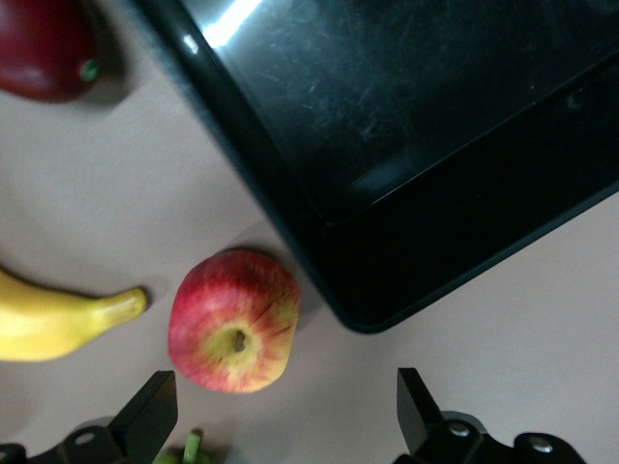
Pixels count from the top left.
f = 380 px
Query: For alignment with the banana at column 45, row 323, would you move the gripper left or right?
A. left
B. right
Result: A
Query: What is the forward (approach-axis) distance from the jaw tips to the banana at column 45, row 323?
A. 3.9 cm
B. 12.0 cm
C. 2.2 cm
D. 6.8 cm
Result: A
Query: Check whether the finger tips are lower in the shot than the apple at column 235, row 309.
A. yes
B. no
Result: A
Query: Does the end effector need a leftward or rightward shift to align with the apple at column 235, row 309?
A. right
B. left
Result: B
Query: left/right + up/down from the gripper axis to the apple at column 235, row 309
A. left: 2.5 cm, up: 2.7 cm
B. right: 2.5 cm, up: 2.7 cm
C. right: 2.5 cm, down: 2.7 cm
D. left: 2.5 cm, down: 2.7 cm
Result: A
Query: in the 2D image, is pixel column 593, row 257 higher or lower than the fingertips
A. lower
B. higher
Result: B
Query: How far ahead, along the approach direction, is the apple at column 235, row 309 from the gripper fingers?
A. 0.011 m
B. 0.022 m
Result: A
